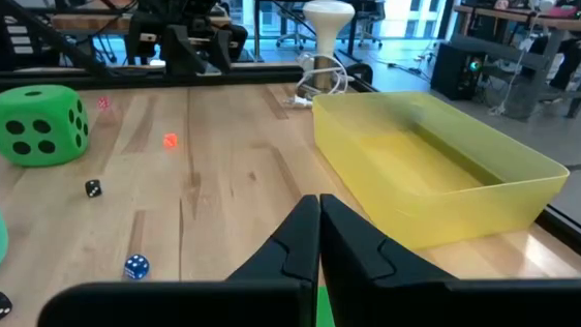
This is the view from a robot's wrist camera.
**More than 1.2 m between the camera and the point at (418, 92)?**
No.

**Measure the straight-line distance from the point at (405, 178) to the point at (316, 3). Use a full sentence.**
From the point at (405, 178) to the point at (316, 3) it is 0.374 m.

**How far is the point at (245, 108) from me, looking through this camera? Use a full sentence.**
The z-distance from the camera to the point at (245, 108) is 0.605 m.

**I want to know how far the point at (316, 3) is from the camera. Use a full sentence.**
From where the picture was taken, the point at (316, 3) is about 0.607 m away.

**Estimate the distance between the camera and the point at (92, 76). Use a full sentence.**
The z-distance from the camera to the point at (92, 76) is 0.657 m.

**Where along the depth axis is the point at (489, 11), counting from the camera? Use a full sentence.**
Seen from the camera, the point at (489, 11) lies at a depth of 3.137 m.

